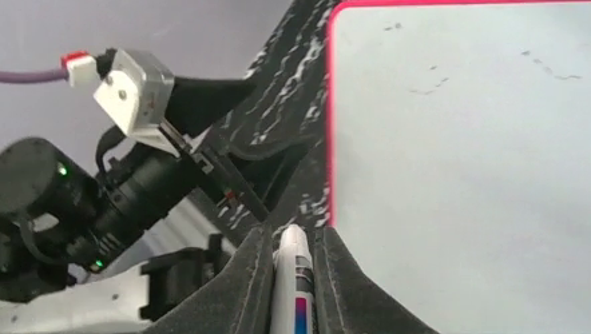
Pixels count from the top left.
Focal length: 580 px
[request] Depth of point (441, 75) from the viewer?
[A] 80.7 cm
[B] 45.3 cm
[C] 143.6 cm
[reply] B
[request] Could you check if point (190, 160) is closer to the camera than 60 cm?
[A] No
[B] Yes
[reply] B
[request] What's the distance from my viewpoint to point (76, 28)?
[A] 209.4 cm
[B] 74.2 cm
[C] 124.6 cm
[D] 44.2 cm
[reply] B
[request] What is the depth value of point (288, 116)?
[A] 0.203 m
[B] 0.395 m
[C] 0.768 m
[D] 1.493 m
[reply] C
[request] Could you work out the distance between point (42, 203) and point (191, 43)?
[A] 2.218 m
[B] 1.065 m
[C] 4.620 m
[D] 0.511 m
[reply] D
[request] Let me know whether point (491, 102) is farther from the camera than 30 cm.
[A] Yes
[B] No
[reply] A
